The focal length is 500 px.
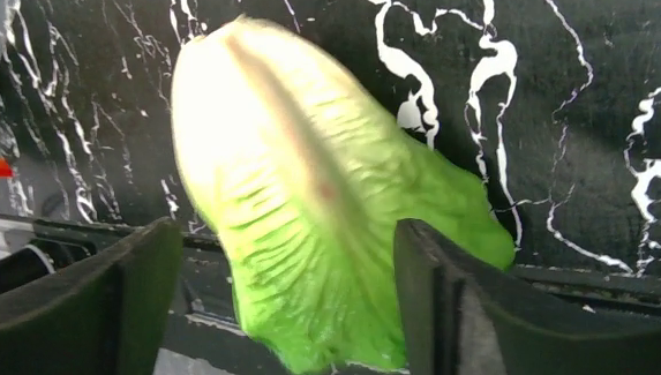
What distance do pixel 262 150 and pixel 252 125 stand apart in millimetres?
11

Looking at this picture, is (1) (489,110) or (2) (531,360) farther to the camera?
(1) (489,110)

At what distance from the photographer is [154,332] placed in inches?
5.15

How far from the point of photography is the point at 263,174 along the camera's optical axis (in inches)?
7.77

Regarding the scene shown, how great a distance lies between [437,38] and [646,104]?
0.286 ft

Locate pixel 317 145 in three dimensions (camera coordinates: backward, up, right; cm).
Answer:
(-19.7, 1.6, -0.5)

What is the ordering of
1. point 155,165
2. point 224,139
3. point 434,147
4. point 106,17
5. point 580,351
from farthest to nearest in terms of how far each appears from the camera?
point 155,165 > point 106,17 > point 434,147 > point 224,139 > point 580,351

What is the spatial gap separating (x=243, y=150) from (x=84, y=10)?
0.805 feet

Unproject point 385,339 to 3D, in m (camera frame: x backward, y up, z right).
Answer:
(-0.201, -0.060, 0.022)

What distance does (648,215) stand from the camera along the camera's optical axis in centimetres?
20.8

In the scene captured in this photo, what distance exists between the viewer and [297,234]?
0.650 ft

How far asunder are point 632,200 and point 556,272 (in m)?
0.050

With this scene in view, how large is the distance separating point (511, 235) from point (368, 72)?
10.5 cm

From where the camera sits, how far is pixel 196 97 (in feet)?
0.667

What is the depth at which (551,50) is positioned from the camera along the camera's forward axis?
0.203 m

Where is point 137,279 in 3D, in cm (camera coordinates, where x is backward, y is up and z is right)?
(-11.6, -2.2, -4.5)

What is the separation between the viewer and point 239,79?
0.641 ft

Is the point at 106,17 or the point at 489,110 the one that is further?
the point at 106,17

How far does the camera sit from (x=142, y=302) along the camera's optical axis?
119mm

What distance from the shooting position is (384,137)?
0.205m

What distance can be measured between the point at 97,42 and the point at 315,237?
0.877 ft

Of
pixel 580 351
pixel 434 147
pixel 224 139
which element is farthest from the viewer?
pixel 434 147

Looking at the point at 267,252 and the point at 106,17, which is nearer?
the point at 267,252
